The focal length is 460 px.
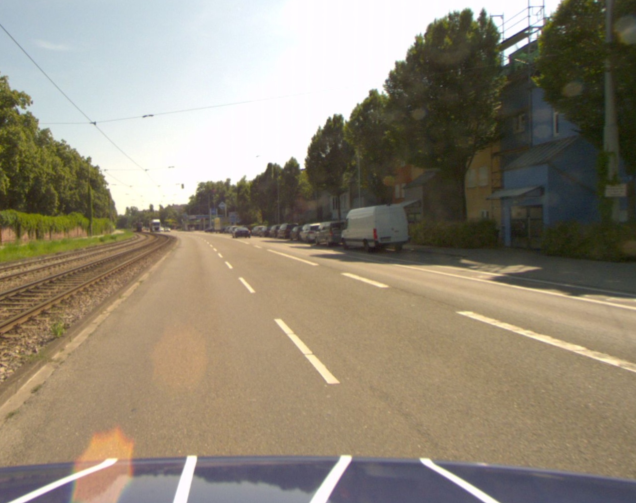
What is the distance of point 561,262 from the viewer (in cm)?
1982

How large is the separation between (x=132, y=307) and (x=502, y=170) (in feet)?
87.3

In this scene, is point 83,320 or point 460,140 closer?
point 83,320

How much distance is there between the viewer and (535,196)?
2419cm

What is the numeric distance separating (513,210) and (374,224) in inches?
253

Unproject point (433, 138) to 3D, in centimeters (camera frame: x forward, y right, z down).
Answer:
(2744, 581, -629)

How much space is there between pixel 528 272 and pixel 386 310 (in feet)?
33.9

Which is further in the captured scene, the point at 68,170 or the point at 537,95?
the point at 68,170

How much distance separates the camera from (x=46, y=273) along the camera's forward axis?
593 inches

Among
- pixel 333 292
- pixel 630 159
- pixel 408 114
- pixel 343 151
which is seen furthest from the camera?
pixel 343 151

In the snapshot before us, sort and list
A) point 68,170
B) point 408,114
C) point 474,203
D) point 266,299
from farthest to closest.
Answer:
point 68,170 > point 474,203 > point 408,114 > point 266,299

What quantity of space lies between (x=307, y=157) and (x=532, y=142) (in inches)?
1010

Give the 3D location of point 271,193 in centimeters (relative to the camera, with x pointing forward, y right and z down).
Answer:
(7562, -829, -952)

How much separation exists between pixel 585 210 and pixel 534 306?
15.6 metres

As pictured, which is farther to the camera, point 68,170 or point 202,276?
point 68,170

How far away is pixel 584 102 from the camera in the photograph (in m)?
19.2

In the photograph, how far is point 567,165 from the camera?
2334 centimetres

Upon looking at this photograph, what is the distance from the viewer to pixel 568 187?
2334 centimetres

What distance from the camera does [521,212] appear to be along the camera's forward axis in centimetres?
2577

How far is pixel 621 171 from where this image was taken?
23292 millimetres

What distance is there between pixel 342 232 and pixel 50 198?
3695 cm

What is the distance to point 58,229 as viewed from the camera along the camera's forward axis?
156 feet

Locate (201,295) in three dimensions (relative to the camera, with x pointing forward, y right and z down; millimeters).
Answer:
(10291, -2756, 1032)
